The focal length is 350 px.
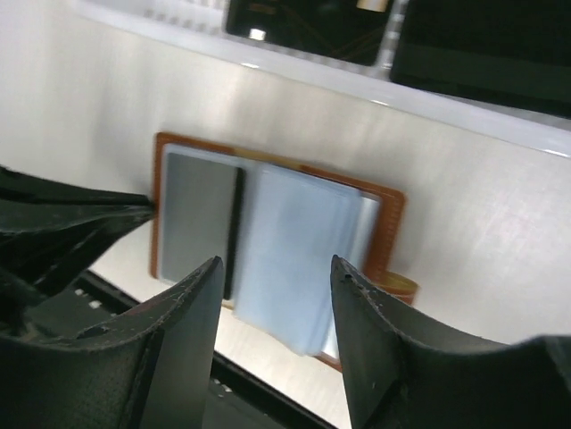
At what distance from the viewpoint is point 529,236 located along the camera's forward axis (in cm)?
16.1

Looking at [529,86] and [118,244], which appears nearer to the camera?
[529,86]

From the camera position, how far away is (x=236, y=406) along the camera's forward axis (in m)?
0.250

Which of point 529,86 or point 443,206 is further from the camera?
point 443,206

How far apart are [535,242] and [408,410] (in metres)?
0.138

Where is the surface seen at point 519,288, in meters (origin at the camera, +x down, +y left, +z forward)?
(0.034, -0.113, 0.167)

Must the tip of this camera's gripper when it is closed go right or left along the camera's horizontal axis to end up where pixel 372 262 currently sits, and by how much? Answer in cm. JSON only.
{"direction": "right", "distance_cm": 5.0}

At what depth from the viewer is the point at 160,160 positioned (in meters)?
0.223

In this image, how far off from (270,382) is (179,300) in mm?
168

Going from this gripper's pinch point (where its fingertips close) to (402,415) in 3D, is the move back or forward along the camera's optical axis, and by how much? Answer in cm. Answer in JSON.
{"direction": "back", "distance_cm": 8.4}

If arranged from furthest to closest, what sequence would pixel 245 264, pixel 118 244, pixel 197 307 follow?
pixel 118 244
pixel 245 264
pixel 197 307

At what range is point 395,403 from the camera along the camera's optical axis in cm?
6.5

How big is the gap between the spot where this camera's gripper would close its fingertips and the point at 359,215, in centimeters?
5.4

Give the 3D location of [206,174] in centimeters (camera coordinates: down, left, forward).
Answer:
(-2.5, 4.7, 20.7)

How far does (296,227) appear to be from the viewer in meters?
0.186

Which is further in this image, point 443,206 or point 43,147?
point 43,147

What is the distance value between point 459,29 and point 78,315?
0.331 meters

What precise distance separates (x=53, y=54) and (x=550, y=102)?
0.979ft

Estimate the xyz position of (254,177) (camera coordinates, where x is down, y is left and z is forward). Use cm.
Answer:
(-2.2, 1.7, 19.6)

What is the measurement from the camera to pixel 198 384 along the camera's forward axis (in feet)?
0.331

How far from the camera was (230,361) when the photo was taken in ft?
0.808

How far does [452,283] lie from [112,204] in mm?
195

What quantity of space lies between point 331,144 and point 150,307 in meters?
0.128

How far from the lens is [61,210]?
0.579ft

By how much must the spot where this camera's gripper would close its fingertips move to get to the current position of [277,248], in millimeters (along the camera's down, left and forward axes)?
(-3, 1, 45)

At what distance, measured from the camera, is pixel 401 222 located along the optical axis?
181 millimetres

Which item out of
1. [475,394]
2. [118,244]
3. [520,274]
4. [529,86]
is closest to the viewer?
[475,394]
